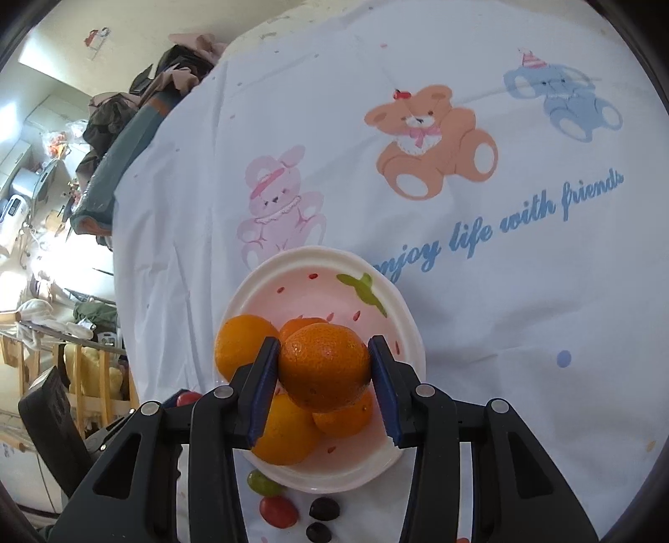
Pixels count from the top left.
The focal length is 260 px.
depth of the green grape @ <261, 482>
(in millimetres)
167 millimetres.
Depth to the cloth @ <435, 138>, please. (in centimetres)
18 centimetres.
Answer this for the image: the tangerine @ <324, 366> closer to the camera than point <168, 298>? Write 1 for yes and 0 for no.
1
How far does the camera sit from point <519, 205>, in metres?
0.14 metres.
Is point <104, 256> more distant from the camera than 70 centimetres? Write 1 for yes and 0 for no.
1
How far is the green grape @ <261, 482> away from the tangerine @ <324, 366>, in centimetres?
17 centimetres.
